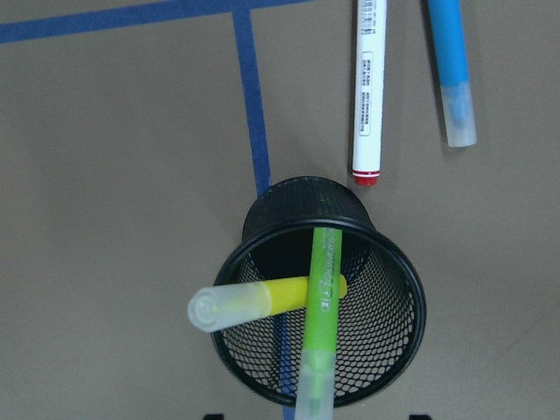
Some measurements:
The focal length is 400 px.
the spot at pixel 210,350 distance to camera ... 284 mm
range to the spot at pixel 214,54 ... 230 mm
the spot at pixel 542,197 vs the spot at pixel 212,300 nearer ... the spot at pixel 212,300
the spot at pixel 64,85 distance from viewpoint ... 237 mm
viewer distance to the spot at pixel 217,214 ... 256 mm
